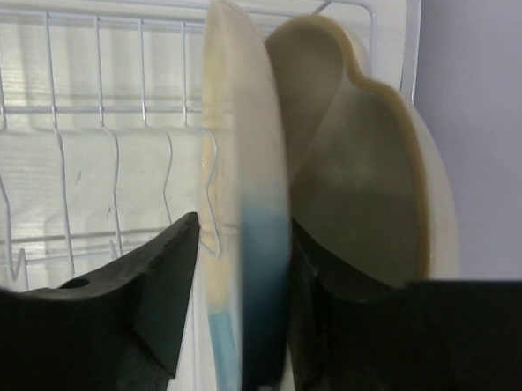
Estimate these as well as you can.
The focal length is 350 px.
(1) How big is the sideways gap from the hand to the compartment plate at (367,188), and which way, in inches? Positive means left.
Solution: -1.8
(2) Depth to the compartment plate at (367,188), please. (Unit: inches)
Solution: 4.8
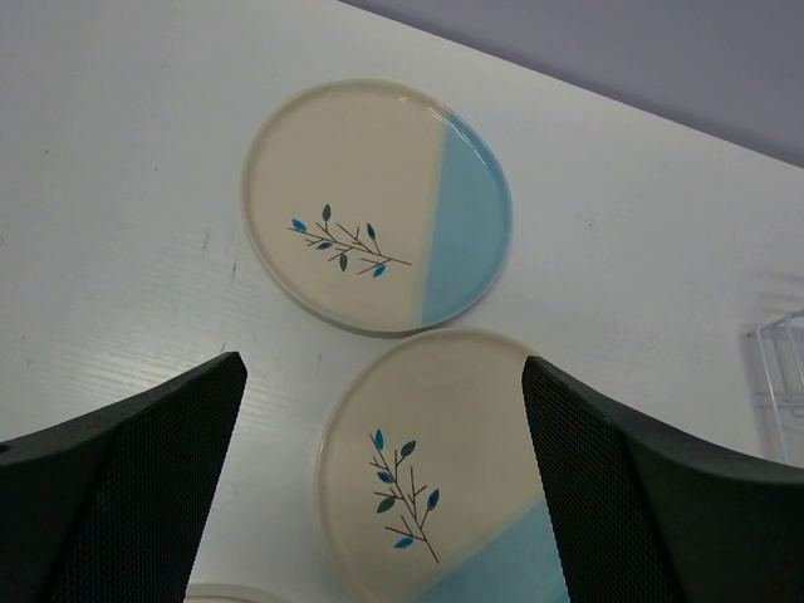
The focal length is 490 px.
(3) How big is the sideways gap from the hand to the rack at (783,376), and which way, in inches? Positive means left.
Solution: -13.5
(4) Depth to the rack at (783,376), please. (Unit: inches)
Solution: 17.0
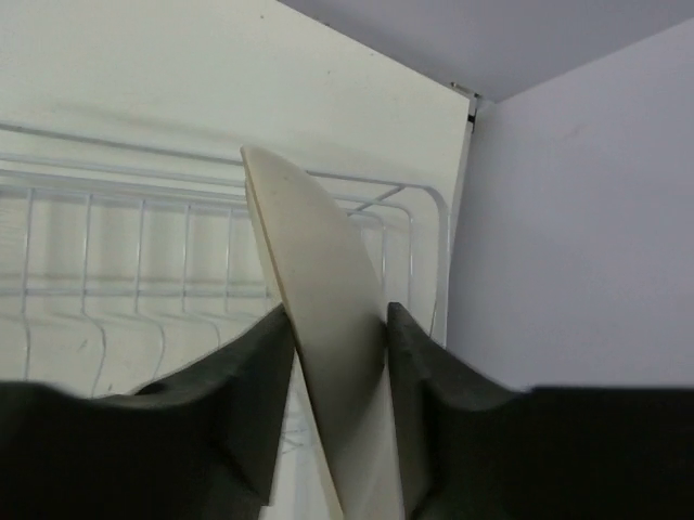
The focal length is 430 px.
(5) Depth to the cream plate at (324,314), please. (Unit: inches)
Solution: 5.1
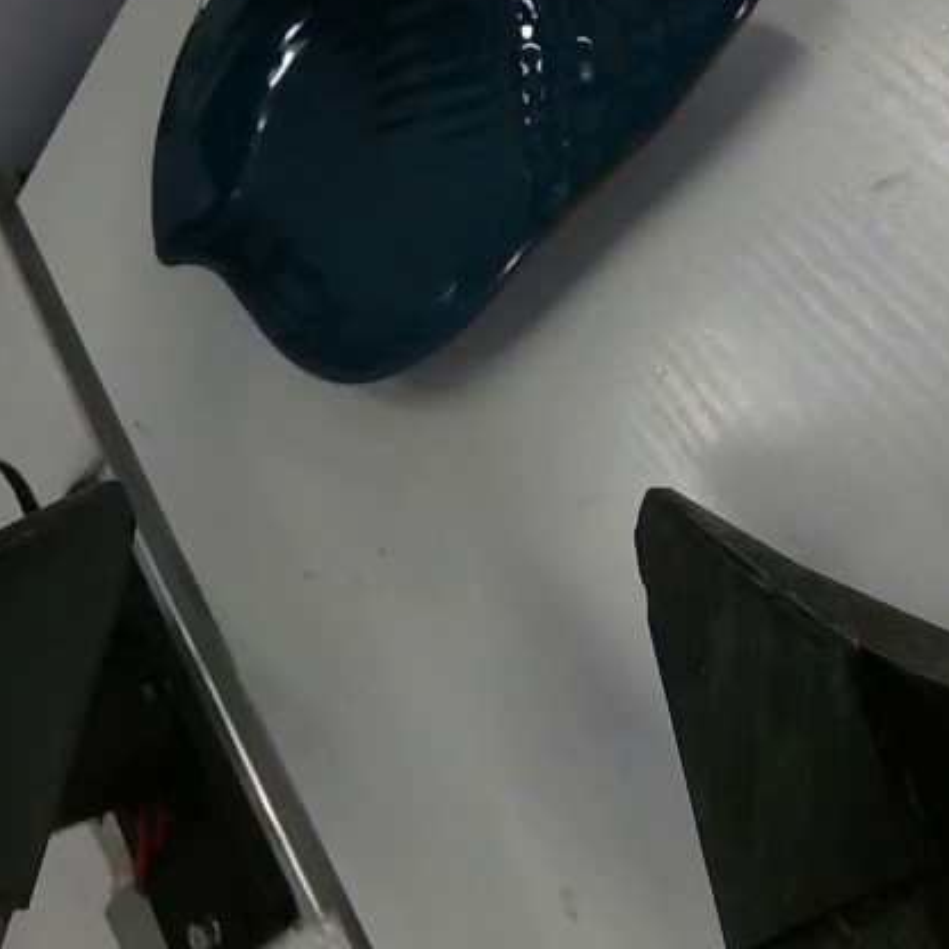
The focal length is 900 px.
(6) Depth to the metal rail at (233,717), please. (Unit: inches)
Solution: 13.2
